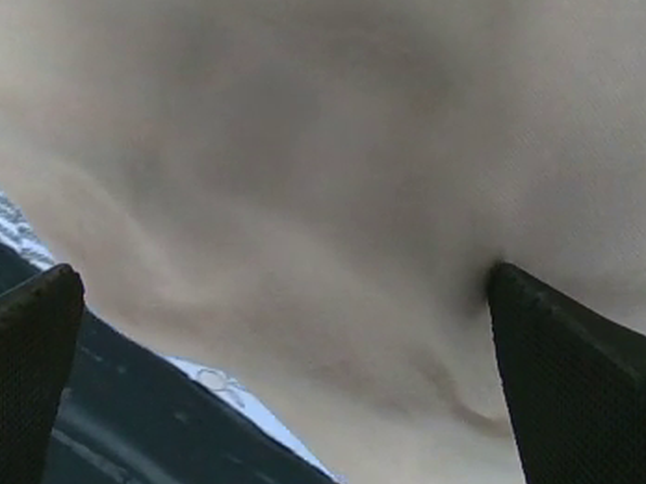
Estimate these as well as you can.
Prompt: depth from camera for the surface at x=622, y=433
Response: About 92 millimeters.

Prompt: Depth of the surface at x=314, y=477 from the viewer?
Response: About 215 millimeters.

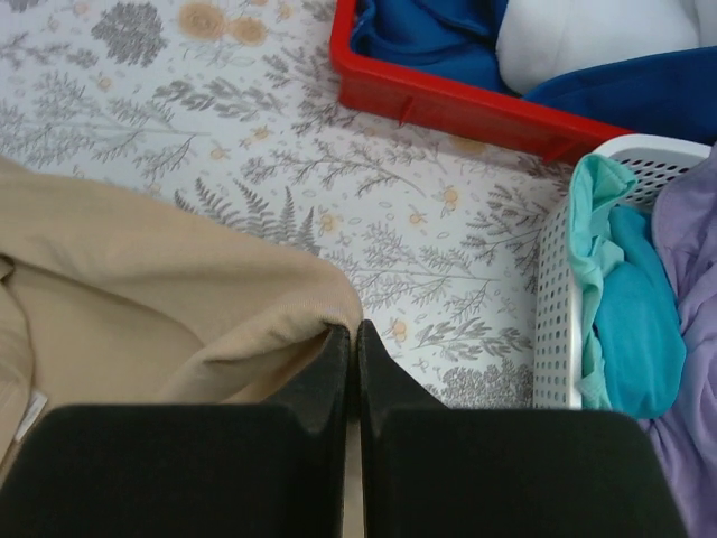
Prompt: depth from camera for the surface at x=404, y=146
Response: About 401 millimeters.

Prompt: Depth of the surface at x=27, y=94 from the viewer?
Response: About 344 millimeters.

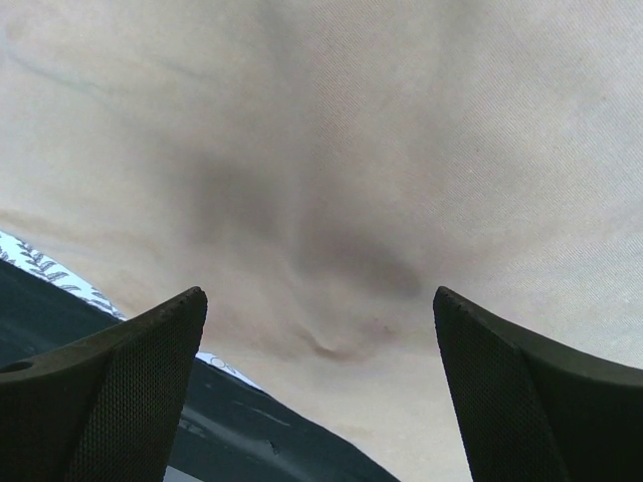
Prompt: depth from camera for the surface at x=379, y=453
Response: About 236 millimeters.

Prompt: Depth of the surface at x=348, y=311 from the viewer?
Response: About 184 millimeters.

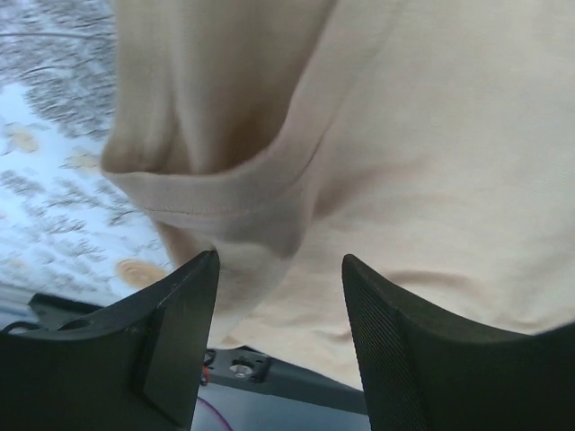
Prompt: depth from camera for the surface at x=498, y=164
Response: About 124 millimeters.

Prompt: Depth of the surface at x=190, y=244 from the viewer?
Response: About 154 millimeters.

